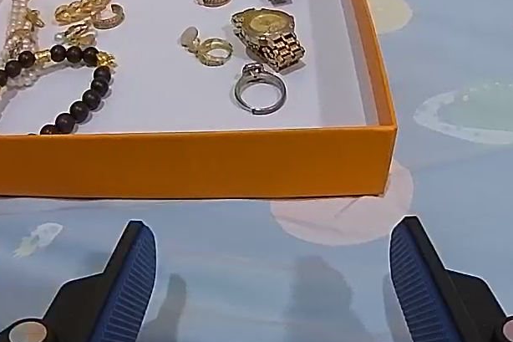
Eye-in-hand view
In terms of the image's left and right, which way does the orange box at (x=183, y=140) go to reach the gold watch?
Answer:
Right
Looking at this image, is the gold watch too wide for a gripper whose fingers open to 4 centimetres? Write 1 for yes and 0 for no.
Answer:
0
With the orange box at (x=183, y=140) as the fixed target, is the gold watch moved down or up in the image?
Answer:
Down
